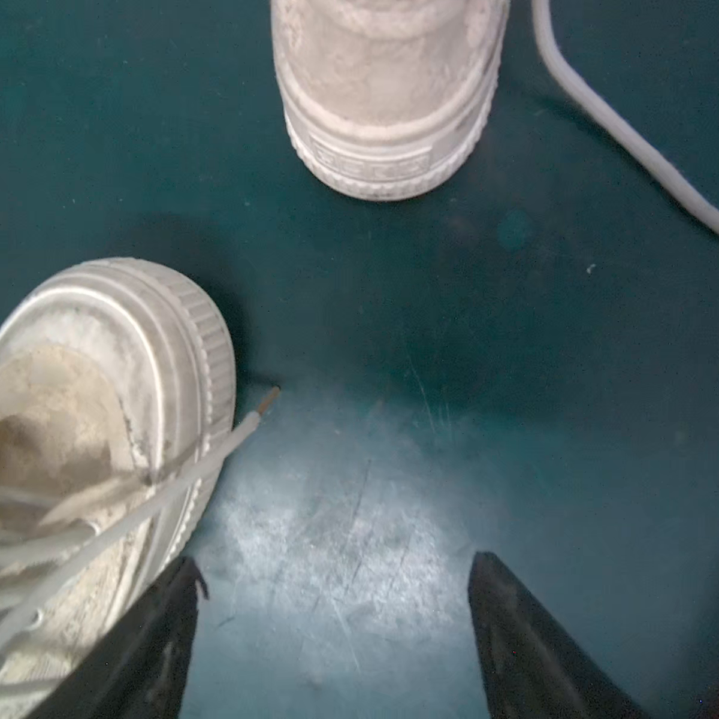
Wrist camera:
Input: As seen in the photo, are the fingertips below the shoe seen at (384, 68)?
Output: yes
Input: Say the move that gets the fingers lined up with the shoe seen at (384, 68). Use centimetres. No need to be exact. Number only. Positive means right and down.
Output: (2, -10)
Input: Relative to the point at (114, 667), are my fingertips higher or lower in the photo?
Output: higher
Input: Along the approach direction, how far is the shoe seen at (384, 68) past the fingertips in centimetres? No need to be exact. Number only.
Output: 7
